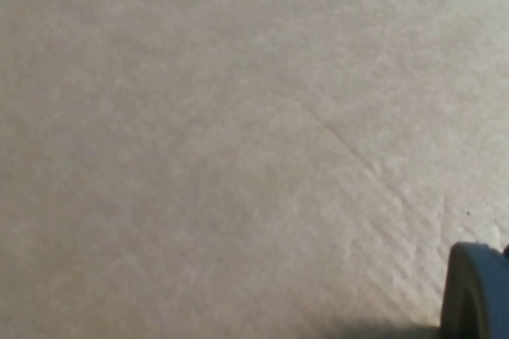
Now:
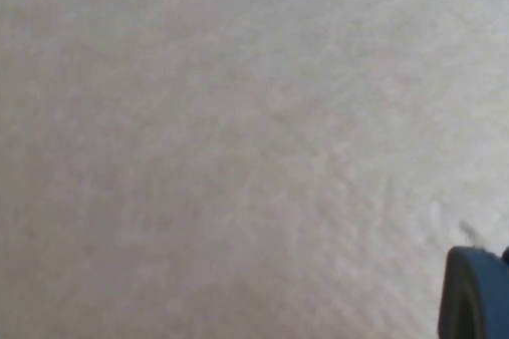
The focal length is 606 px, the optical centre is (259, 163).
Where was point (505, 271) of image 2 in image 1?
on the gripper
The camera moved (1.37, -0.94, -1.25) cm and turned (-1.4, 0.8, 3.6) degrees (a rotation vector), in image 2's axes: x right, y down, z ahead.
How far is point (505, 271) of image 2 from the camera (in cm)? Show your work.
In image 1: it moves with the camera, so can't triangulate
Depth ~ 10.4 cm
